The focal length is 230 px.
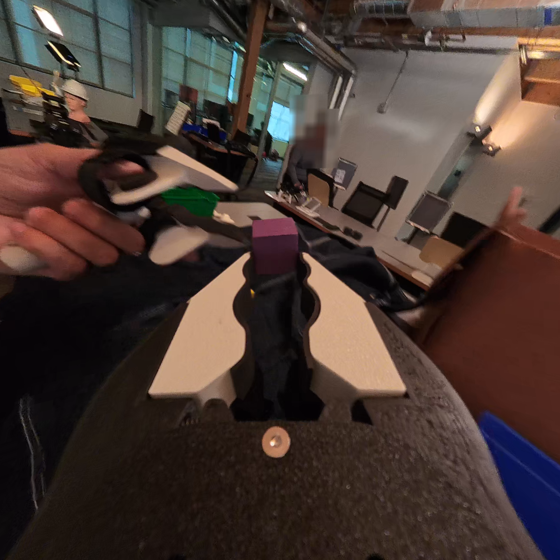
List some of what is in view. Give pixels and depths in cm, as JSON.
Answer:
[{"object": "brown board", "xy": [497, 318], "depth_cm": 29.3}, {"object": "purple block", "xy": [274, 245], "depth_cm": 13.4}]

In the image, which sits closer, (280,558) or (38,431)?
(280,558)

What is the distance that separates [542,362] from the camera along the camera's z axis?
0.274 meters

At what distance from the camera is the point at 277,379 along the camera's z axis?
0.282 m

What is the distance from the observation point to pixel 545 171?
4753 mm

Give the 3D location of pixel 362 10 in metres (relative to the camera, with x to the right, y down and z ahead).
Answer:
(1.010, -3.289, 2.869)

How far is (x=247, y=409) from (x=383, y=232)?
492.6 centimetres

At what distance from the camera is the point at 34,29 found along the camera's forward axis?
471.4cm

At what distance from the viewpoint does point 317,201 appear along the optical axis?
2344 millimetres

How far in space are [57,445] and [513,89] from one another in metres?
6.706

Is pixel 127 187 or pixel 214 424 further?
pixel 127 187

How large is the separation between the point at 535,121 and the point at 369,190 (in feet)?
15.935

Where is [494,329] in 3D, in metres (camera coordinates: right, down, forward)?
(0.271, 0.063, 0.297)

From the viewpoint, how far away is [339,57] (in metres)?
3.933

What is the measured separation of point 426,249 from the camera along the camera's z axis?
5.557 feet

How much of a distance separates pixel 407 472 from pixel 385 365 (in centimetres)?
2.8

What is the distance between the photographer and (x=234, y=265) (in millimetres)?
118

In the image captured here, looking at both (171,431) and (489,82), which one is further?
(489,82)
